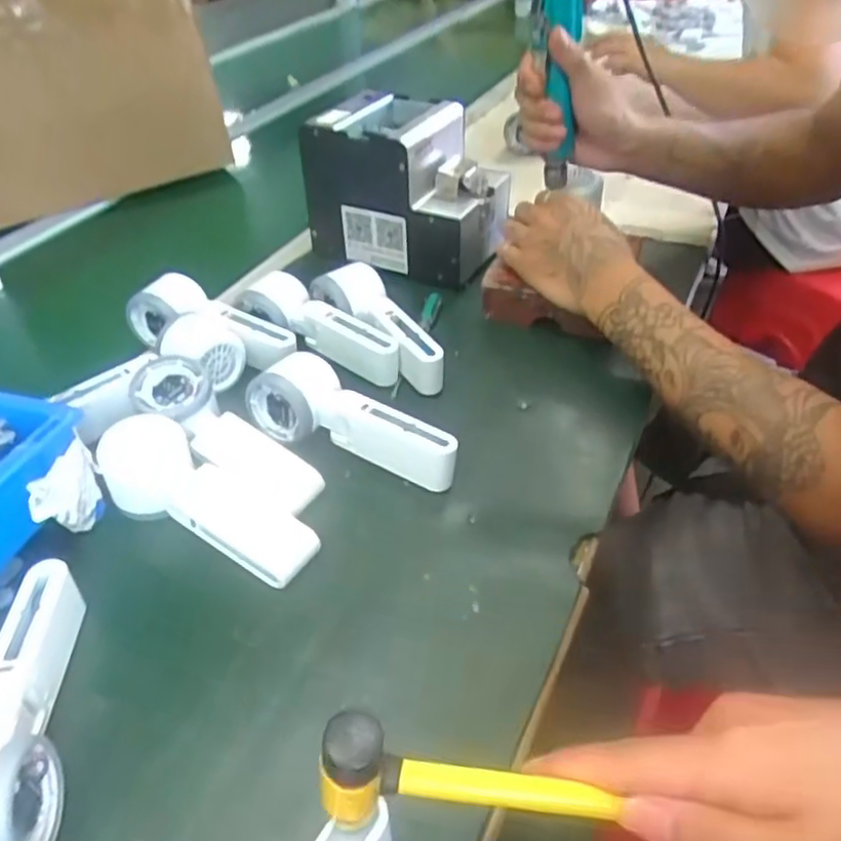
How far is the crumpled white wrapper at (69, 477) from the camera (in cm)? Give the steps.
Endpoints: (76, 433), (76, 533)
Actual size ≈ 6.6 cm
Size in pixels = 533 − 433 = 100 px
Focal length ≈ 710 px
Depth = focal length × actual size ÷ size in pixels = 710 × 6.6 ÷ 100 = 46.9 cm
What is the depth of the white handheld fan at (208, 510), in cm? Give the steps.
Endpoints: (105, 432), (293, 579)
Actual size ≈ 16.0 cm
Size in pixels = √((293 − 105)² + (579 − 432)²) = 239 px
Depth = focal length × actual size ÷ size in pixels = 710 × 16.0 ÷ 239 = 47.5 cm
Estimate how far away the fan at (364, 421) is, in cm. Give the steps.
Endpoints: (253, 379), (453, 479)
Actual size ≈ 16.9 cm
Size in pixels = √((453 − 253)² + (479 − 379)²) = 224 px
Depth = focal length × actual size ÷ size in pixels = 710 × 16.9 ÷ 224 = 53.6 cm
